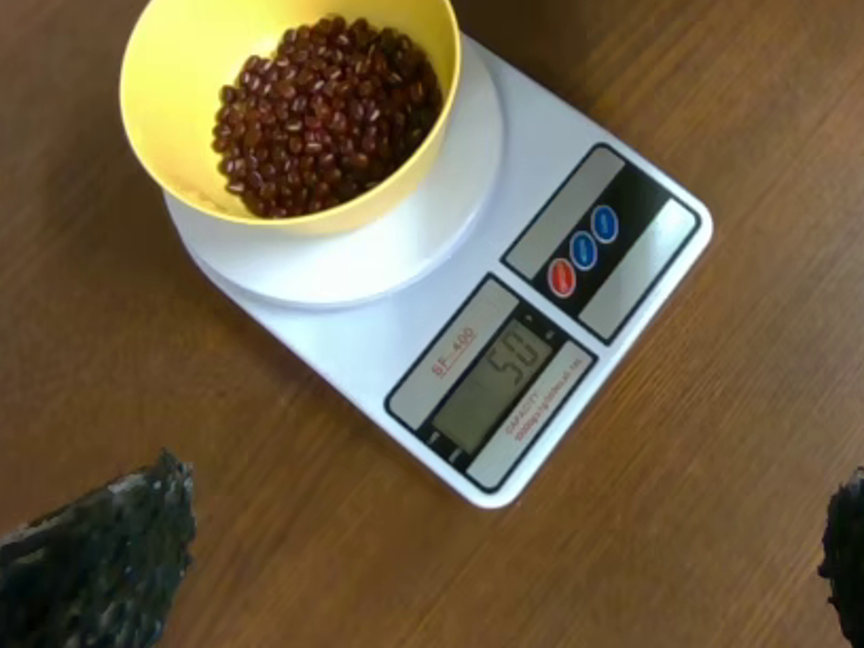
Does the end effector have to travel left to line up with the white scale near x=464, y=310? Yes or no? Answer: yes
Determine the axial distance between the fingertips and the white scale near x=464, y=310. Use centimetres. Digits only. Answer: 17
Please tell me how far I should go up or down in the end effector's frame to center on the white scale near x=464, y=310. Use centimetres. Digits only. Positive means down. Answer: 6
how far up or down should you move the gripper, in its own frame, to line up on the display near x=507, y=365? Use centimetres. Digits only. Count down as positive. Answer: 8
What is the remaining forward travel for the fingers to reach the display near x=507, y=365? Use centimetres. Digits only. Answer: 16
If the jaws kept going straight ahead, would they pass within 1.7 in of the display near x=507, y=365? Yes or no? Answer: no
